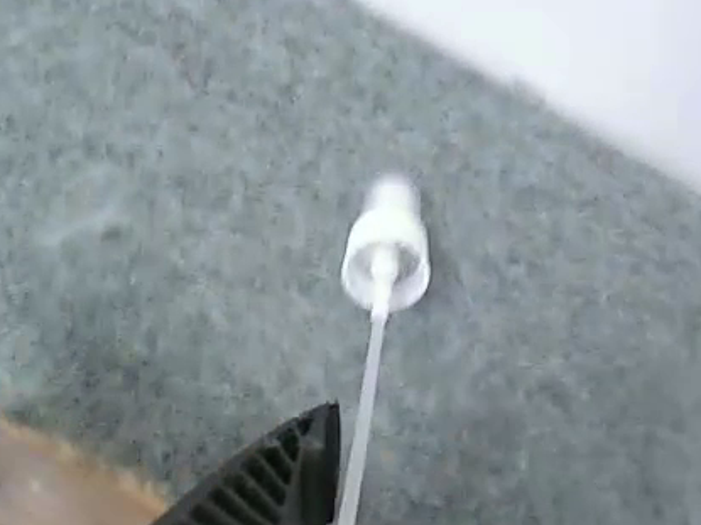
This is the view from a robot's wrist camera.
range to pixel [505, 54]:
26 cm
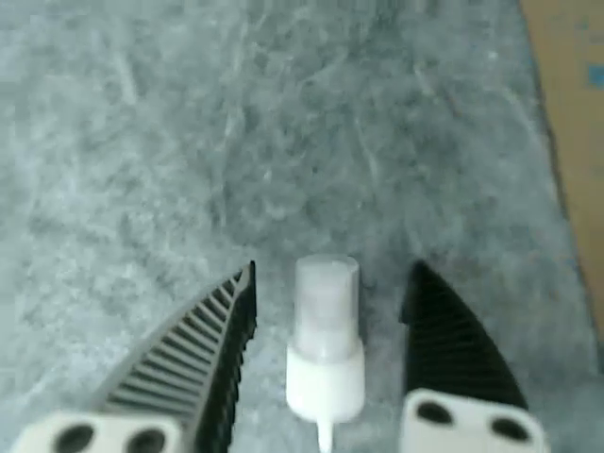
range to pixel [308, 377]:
12 cm
